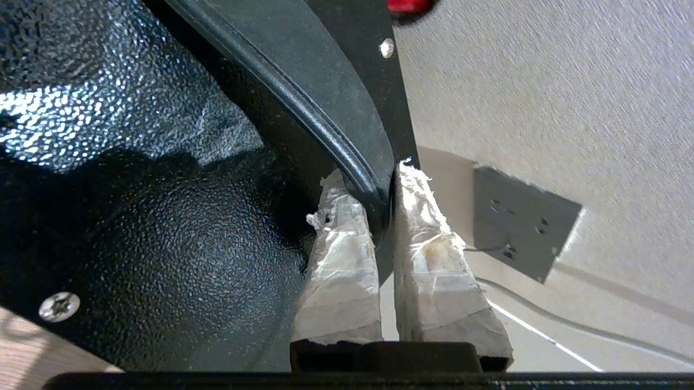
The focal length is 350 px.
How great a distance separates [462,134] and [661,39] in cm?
14.6

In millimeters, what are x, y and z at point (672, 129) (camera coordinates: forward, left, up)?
(195, -185, 39)

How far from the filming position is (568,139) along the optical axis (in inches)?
9.49

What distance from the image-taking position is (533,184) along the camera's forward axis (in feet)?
0.98

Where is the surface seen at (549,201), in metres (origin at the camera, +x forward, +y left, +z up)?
(0.303, -0.177, -0.002)

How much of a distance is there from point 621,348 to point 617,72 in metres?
0.40

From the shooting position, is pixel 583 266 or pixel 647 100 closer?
pixel 647 100

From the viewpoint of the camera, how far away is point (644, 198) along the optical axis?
0.798 feet

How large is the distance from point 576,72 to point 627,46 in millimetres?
27

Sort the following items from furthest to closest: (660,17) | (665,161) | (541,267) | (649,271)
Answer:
(541,267)
(649,271)
(665,161)
(660,17)

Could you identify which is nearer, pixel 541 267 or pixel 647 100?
pixel 647 100

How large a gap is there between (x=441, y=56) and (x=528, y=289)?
35.6cm

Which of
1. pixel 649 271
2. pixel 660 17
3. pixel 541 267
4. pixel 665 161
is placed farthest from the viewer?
pixel 541 267

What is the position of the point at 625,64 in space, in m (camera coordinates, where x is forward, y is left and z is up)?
(0.182, -0.148, 0.071)

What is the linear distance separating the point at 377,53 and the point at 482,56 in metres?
0.14

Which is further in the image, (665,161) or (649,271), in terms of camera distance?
(649,271)

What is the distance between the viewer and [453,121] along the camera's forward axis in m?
0.29

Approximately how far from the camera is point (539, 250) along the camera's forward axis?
1.230ft

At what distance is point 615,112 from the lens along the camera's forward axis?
20.6cm

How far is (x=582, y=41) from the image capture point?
0.19 meters

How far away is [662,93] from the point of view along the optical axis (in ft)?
0.60

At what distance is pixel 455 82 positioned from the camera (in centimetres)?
25.9

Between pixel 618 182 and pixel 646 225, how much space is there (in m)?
0.05
